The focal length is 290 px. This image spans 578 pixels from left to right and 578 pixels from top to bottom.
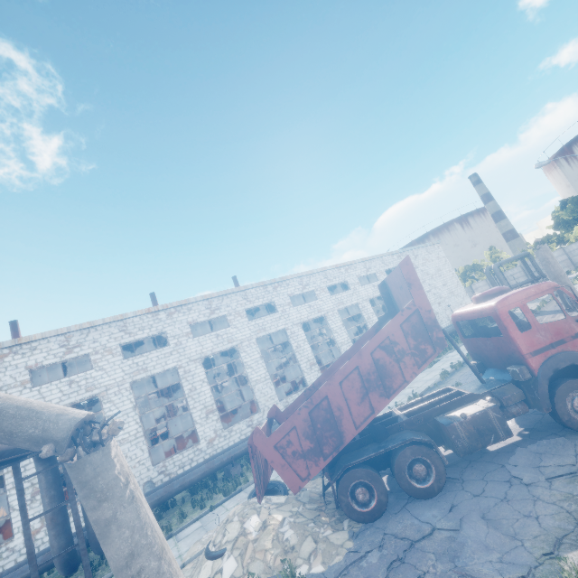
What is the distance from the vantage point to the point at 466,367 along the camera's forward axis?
17.2 meters

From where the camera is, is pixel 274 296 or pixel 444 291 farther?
pixel 444 291

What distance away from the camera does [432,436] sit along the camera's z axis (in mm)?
7992

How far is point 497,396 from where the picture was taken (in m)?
7.86

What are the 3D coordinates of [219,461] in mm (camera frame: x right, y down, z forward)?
(-3534, 8799, 14781)

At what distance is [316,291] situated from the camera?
27641 mm

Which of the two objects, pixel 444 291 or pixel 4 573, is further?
pixel 444 291

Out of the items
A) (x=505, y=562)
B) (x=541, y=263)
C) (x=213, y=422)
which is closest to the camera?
(x=505, y=562)

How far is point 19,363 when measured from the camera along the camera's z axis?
1612 cm

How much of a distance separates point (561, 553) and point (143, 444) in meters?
18.8

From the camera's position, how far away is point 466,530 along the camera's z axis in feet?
18.7

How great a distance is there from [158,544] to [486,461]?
28.5 ft

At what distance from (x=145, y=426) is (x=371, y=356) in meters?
78.1

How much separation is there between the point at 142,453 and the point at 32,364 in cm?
802

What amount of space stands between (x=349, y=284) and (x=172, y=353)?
59.8 feet

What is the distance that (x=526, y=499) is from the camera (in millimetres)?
6000

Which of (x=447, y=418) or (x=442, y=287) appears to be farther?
(x=442, y=287)

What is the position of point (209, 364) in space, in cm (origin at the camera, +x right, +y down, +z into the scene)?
(-1025, 978, 3747)

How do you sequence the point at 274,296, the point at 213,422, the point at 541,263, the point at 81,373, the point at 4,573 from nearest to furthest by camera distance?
the point at 541,263 < the point at 4,573 < the point at 81,373 < the point at 213,422 < the point at 274,296

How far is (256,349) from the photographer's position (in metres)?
22.7

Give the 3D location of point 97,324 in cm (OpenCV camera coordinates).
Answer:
(-1213, 225, 1827)

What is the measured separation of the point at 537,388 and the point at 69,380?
21472mm

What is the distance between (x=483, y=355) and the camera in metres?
9.32
